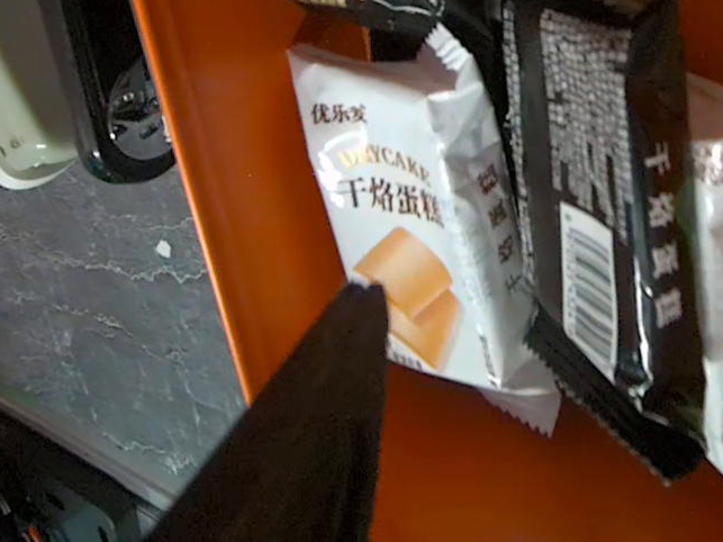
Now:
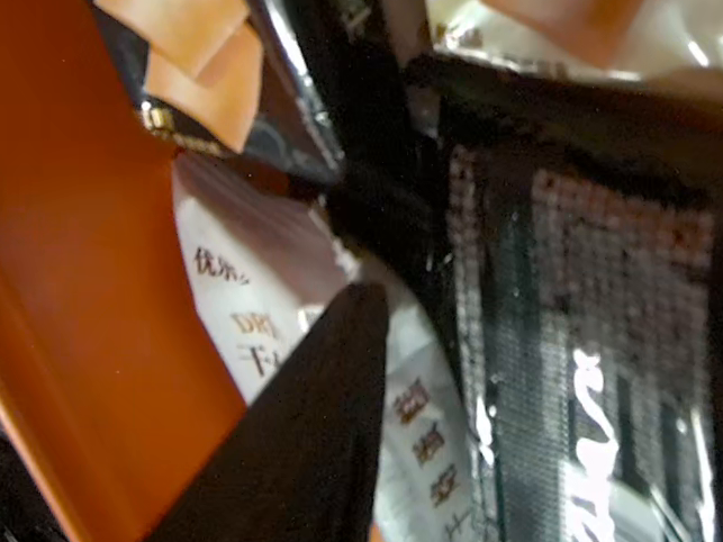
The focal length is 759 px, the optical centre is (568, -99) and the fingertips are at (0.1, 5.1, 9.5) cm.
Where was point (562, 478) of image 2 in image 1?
[561, 217]
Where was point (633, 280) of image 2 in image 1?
[590, 75]
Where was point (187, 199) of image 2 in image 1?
[308, 67]
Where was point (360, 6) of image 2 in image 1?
out of view
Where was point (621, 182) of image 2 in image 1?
[587, 13]
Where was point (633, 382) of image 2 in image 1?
[593, 145]
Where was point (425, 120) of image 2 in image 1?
out of view
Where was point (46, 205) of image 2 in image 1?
[222, 68]
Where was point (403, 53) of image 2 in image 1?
out of view
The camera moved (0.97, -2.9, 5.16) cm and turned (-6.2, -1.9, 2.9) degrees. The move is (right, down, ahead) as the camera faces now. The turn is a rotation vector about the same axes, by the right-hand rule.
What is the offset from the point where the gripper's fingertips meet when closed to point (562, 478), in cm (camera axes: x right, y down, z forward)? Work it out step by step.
In image 1: (561, 217)
Lens distortion: small
With the camera's turn undone = (561, 217) rotated by (6.2, 1.9, -2.9) degrees = (599, 124)
Parallax in y = 124 - 478 = -354 px
Pixels from centre = 124 - (-99) = 223 px
Depth = (focal length * move down - pixels from centre * move ahead) / parallax = (759 * (-2.9) - 223 * 5.16) / (-354) = (-2201.1 - 1150.68) / (-354) = -3351.78 / (-354) = 9.5 cm
Right of the camera ~ -0.1 cm
Down from the camera ~ 6.7 cm
From the fingertips = (right, down, depth) - fingertips = (-0.1, 6.7, 9.5) - (0.1, 5.1, 9.5) = (-0.2, 1.6, 0.0) cm
Between the fingers? maybe
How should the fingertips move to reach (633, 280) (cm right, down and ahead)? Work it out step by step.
In image 1: (590, 75)
Lens distortion: small
With the camera's turn undone = (590, 75) rotated by (6.2, 1.9, -2.9) degrees = (621, -11)
Parallax in y = -11 - 280 = -291 px
Pixels from centre = -11 - (-99) = 88 px
Depth = (focal length * move down - pixels from centre * move ahead) / parallax = (759 * (-2.9) - 88 * 5.16) / (-291) = (-2201.1 - 454.08) / (-291) = -2655.18 / (-291) = 9.1 cm
Right of the camera ~ 0.8 cm
Down from the camera ~ 4.3 cm
From the fingertips = (right, down, depth) - fingertips = (0.8, 4.3, 9.1) - (0.1, 5.1, 9.5) = (0.7, -0.8, -0.4) cm
Between the fingers? yes
